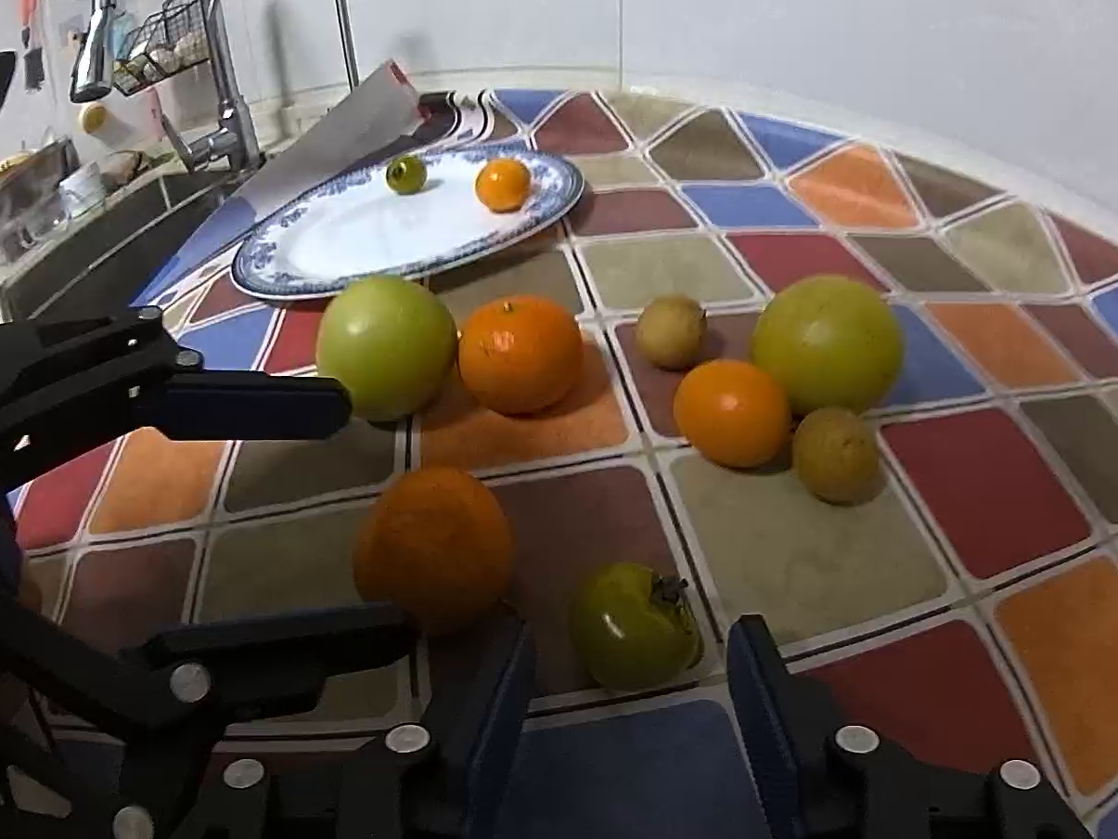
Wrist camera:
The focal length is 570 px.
[INFO] gripper opening for the small green persimmon: 0.03 m
